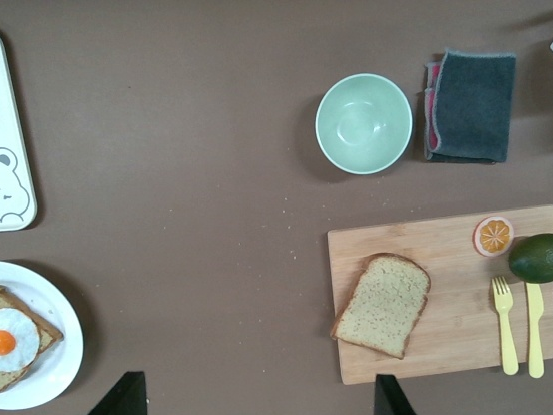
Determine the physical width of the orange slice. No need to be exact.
6 cm.
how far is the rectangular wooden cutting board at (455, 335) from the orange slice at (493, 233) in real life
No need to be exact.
16 cm.
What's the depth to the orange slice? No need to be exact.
55 cm.
